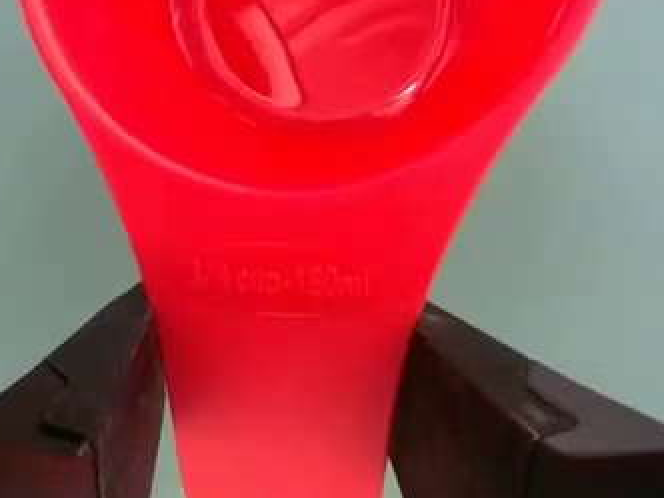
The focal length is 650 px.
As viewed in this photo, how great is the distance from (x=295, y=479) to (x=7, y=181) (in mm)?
116

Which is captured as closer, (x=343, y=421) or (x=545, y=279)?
(x=343, y=421)

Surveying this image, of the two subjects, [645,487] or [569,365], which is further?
[569,365]

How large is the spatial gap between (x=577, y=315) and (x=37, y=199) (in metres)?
0.141

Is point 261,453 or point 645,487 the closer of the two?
point 645,487

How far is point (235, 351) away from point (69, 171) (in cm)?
9.8

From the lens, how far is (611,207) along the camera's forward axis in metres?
0.171

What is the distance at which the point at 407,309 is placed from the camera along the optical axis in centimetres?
9.3

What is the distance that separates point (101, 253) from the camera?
168 mm

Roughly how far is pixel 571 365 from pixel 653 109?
2.56 inches

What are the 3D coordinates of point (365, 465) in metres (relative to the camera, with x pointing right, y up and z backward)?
(0.004, -0.032, -0.102)

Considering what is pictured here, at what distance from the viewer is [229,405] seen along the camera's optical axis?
3.81 inches

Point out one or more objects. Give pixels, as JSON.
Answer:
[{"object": "red cup", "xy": [325, 71]}]

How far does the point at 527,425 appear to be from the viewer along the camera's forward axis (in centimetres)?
6.7

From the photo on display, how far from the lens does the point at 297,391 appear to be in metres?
0.096

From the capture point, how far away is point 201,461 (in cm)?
10.1

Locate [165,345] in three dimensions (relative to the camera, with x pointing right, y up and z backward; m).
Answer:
(-0.024, -0.014, -0.093)

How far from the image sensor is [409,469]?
0.093 meters
